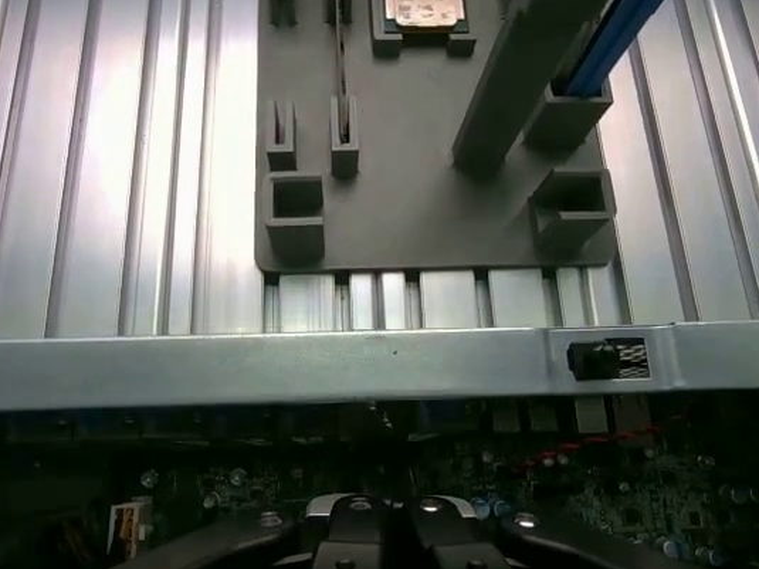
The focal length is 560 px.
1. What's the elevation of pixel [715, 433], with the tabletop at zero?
Its height is 0.8 inches.
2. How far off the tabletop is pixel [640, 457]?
It's 0.8 inches up.
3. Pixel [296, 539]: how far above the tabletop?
Its height is 7.4 inches.
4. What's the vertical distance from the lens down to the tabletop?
It's 11.8 inches up.
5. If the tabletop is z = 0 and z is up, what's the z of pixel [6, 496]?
It's 4.2 inches up.
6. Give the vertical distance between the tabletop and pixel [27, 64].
It's 0.0 inches up.
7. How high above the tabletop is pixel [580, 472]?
It's 0.8 inches up.
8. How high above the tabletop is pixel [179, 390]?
Its height is 6.7 inches.
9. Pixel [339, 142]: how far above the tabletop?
Its height is 1.1 inches.
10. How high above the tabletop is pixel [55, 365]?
Its height is 6.7 inches.
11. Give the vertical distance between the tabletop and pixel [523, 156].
It's 0.0 inches up.
